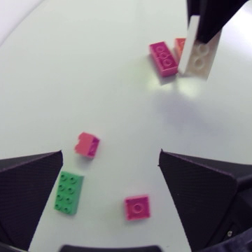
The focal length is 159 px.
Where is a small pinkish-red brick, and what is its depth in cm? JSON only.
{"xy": [87, 145], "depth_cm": 21.1}
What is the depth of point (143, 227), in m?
0.182
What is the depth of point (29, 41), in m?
0.389
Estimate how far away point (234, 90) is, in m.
0.216
